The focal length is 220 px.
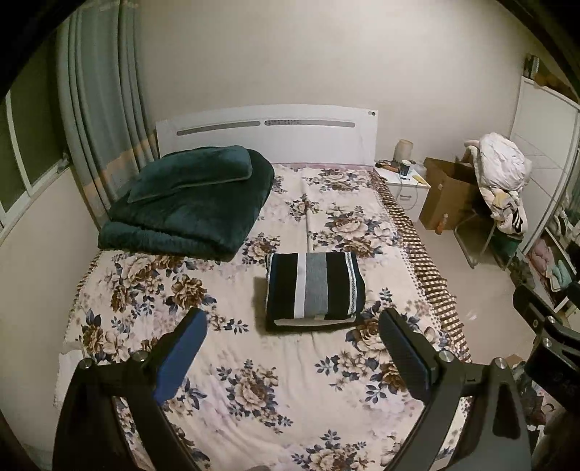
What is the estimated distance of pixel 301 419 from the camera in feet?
1.559

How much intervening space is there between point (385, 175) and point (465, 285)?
3.742ft

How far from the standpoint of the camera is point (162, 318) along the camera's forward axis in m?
0.655

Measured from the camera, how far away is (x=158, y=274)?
2.613 feet

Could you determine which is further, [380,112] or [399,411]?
[380,112]

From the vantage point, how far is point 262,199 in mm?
1115

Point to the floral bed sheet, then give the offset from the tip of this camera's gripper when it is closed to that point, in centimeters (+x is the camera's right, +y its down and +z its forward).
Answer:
[254,380], offset (-11.0, 36.4, 42.5)

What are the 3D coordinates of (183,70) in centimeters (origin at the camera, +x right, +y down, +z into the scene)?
(-81.2, -130.7, 112.9)

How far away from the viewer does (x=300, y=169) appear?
1550mm

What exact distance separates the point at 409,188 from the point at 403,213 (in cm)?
57.5

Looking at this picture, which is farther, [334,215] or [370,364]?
[334,215]

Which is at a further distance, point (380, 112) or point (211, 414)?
point (380, 112)

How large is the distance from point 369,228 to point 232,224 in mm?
649

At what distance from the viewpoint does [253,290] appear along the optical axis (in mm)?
775

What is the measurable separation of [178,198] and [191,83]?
1074mm

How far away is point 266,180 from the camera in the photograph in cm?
119.4

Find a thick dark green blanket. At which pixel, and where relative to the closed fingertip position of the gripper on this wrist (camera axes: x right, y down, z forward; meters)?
[189,207], offset (-0.439, -0.196, 0.738)

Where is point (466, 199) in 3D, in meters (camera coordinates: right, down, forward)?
(1.597, -0.418, 1.531)

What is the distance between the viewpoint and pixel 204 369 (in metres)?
0.546

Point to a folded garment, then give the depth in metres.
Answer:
[314,286], 0.647 metres
